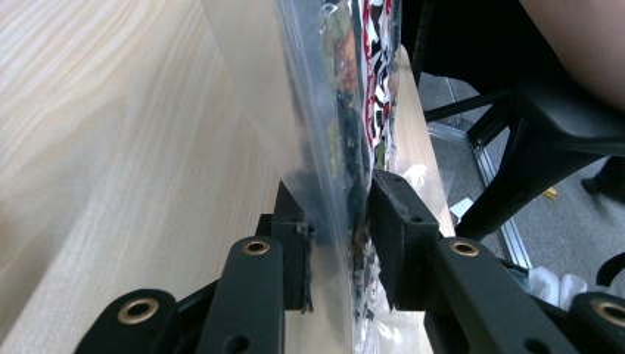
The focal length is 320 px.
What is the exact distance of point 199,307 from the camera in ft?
0.217

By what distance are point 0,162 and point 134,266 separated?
0.086m

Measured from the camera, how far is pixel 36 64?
0.645 feet

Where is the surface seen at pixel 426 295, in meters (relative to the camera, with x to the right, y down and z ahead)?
(0.028, 0.029, 0.079)

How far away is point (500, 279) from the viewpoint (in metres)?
0.062

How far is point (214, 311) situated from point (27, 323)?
0.404 feet

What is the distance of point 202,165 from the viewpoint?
0.631ft

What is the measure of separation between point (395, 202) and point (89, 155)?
0.169 m

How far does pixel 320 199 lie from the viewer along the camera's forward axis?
0.086 meters

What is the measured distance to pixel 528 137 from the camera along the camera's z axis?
368 millimetres

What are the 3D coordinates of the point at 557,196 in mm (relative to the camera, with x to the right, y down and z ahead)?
(1118, 89, 1447)

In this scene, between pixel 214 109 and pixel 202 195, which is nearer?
pixel 202 195

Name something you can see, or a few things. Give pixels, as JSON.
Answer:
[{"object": "bag", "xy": [347, 111]}]

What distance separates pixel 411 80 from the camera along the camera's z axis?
33.5 cm

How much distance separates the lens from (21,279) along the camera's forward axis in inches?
5.20

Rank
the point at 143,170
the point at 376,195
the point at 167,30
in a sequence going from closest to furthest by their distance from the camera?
the point at 376,195, the point at 143,170, the point at 167,30

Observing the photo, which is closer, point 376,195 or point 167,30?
point 376,195

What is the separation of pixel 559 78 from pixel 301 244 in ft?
1.194
